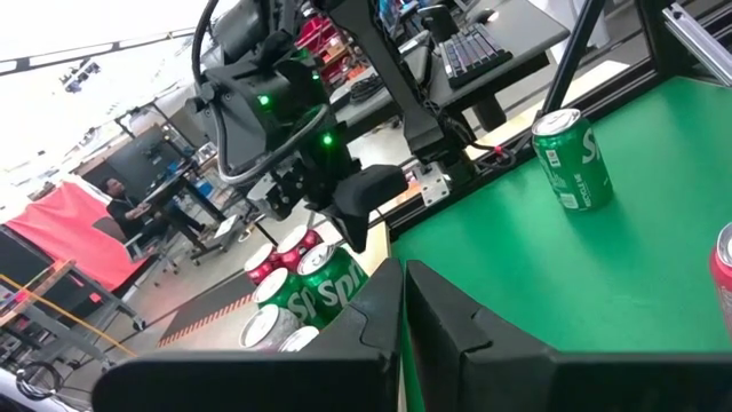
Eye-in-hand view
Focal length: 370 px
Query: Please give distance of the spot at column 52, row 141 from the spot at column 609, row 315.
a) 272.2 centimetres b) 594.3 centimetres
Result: b) 594.3 centimetres
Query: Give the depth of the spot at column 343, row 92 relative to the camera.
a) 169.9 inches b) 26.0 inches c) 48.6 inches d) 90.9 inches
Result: c) 48.6 inches
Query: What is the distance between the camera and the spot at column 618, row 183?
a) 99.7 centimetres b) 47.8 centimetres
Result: b) 47.8 centimetres
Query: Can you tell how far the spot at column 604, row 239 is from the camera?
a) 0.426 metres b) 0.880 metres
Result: a) 0.426 metres
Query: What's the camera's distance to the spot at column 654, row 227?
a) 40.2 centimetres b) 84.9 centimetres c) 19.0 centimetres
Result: a) 40.2 centimetres
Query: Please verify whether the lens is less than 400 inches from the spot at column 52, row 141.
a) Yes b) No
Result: a) Yes
